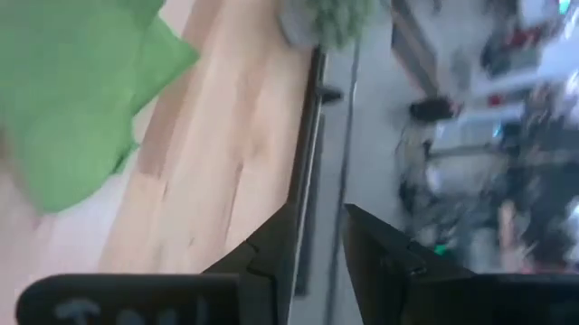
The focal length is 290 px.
point <437, 32> distance to camera	4.4 m
the towel at <73, 100> distance to camera	0.3 m
point <370, 143> distance to camera	2.6 m
point <507, 155> distance to camera	2.8 m
point <223, 226> distance to camera	0.4 m
point <130, 63> distance to camera	0.3 m
point <472, 125> observed depth	3.8 m
